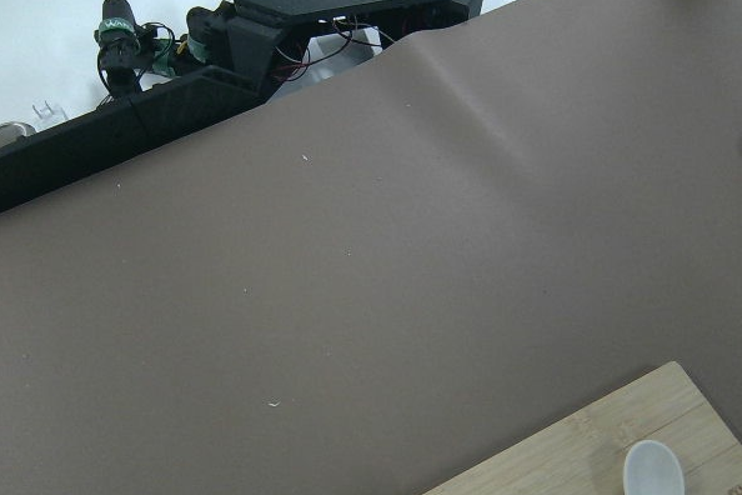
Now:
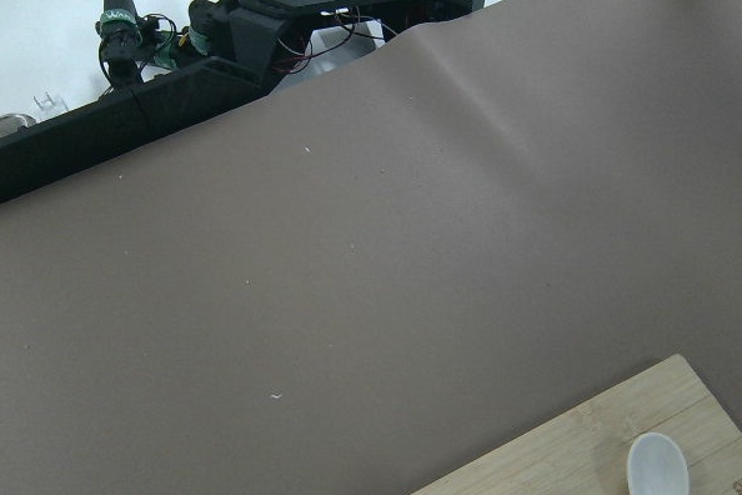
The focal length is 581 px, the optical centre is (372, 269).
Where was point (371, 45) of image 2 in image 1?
[369, 52]
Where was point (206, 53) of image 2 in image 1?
[204, 61]
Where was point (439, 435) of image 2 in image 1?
[435, 443]
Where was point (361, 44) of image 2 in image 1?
[359, 51]
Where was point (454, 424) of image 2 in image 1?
[450, 432]
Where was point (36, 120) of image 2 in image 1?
[35, 129]
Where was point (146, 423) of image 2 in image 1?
[144, 431]
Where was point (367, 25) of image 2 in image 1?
[365, 32]
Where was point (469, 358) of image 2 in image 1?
[465, 365]
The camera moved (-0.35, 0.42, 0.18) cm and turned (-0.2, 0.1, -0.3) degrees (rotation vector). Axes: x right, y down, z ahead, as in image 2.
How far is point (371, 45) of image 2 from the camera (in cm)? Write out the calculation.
In image 1: (369, 52)
Lens distortion: small
Corrected for the turn = (369, 52) rotated by (0.2, -0.1, 0.3) degrees = (369, 50)
Parallax in y = 50 - 45 = 5 px, too small to triangulate
Estimated depth: about 69.1 cm
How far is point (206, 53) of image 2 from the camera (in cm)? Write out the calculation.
In image 1: (204, 61)
Lens distortion: small
Corrected for the turn = (204, 61) rotated by (0.2, -0.1, 0.3) degrees = (204, 58)
Parallax in y = 58 - 53 = 5 px, too small to triangulate
Estimated depth: about 66.5 cm
